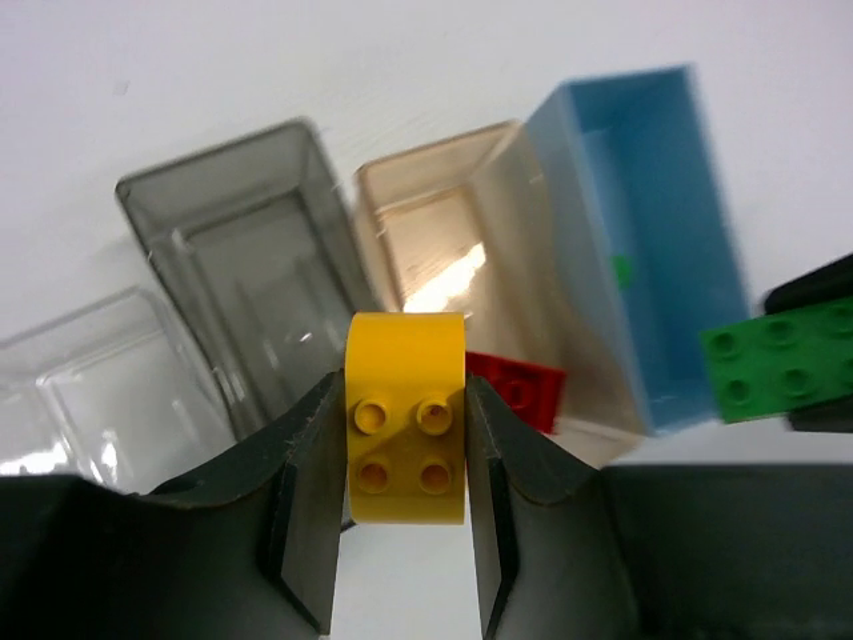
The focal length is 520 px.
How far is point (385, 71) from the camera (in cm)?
28.9
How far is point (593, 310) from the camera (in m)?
0.246
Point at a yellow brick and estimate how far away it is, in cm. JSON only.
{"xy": [404, 370], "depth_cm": 13.4}
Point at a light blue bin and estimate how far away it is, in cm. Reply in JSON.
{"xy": [620, 147], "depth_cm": 31.1}
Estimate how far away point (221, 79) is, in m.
0.268
